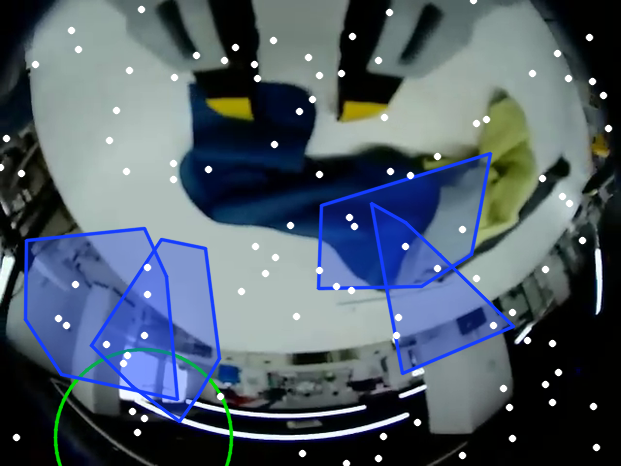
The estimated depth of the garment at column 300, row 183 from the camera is 15 centimetres.
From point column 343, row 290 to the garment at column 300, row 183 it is 23 centimetres.
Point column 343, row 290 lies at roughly 31 centimetres from the camera.
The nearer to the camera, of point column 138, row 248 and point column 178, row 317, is point column 138, row 248.
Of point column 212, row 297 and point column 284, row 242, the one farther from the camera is point column 212, row 297.
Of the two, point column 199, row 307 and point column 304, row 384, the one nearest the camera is point column 199, row 307.
